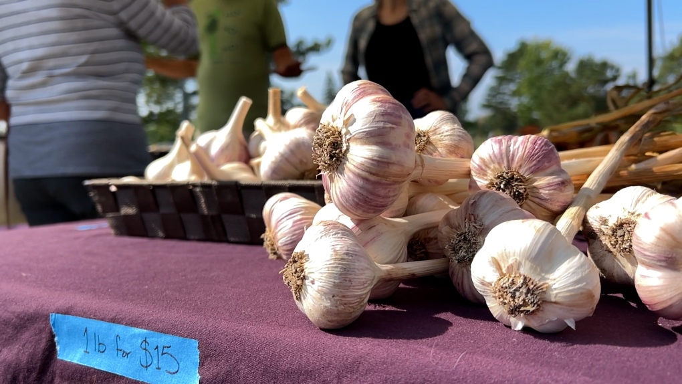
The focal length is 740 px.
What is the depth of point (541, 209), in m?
0.427
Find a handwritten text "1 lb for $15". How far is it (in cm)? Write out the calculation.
Location: (131, 354)
Endpoints: (84, 340), (179, 364)
Size in the image = sqrt((179 - 84)**2 + (364 - 340)**2) = 98 px
Real size ~ 5.5 cm
Depth = focal length * real size / size in the image = 740 * 5.5 / 98 = 41.5 cm
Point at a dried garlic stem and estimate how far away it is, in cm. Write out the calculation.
Location: (412, 269)
Endpoints: (378, 274), (448, 263)
Size in the image = sqrt((448 - 378)**2 + (274 - 263)**2) = 71 px
Real size ~ 4.0 cm
Depth = focal length * real size / size in the image = 740 * 4.0 / 71 = 41.7 cm
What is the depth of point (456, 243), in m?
0.408
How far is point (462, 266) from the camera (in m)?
0.404
